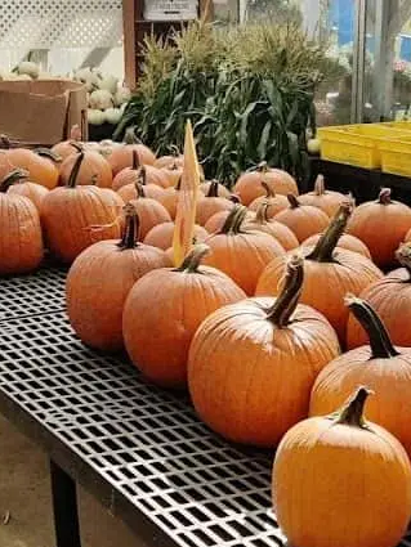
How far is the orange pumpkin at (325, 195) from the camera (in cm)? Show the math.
Edge pixels: (316, 176), (352, 202)
True span ≈ 13.2 cm
Span in the image = √((352 - 316)² + (202 - 176)²) = 44 px
Focal length ≈ 930 px
Depth = focal length · true span / span in the image = 930 · 13.2 / 44 = 279.0 cm
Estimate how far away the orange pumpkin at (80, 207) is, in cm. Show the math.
Edge pixels: (70, 168), (119, 233)
True span ≈ 24.1 cm
Span in the image = √((119 - 70)² + (233 - 168)²) = 81 px
Depth = focal length · true span / span in the image = 930 · 24.1 / 81 = 276.7 cm
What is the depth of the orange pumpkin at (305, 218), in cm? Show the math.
Edge pixels: (287, 196), (324, 230)
True span ≈ 13.6 cm
Span in the image = √((324 - 287)² + (230 - 196)²) = 50 px
Depth = focal length · true span / span in the image = 930 · 13.6 / 50 = 253.0 cm
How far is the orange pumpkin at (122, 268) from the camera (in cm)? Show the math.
Edge pixels: (138, 215), (73, 330)
True span ≈ 30.3 cm
Span in the image = √((138 - 73)² + (330 - 215)²) = 132 px
Depth = focal length · true span / span in the image = 930 · 30.3 / 132 = 213.5 cm
